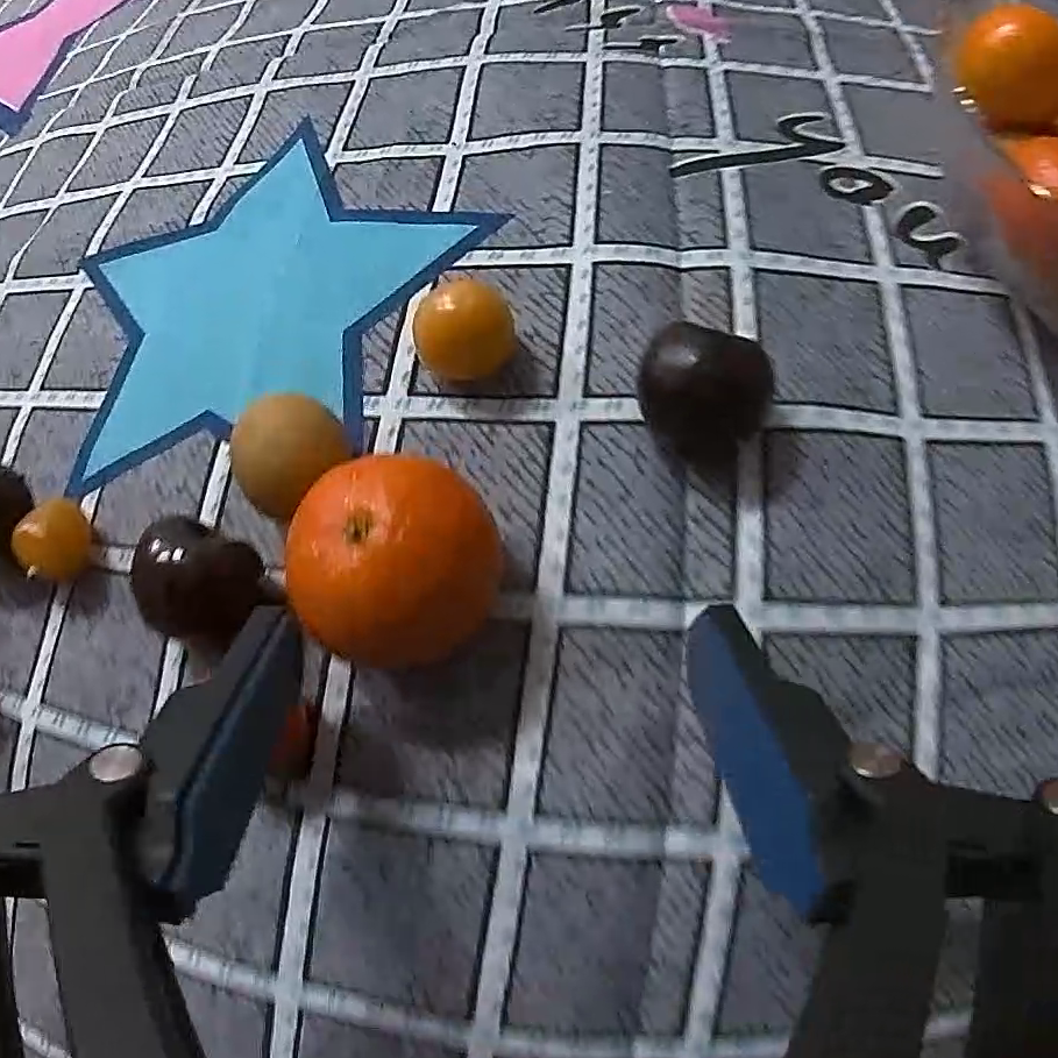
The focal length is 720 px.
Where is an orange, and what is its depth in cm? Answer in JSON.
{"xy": [390, 555], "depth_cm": 11.1}
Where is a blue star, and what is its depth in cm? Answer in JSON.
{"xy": [254, 303], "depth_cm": 18.2}
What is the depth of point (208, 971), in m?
0.11
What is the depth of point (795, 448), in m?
0.14
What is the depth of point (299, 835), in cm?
12.1
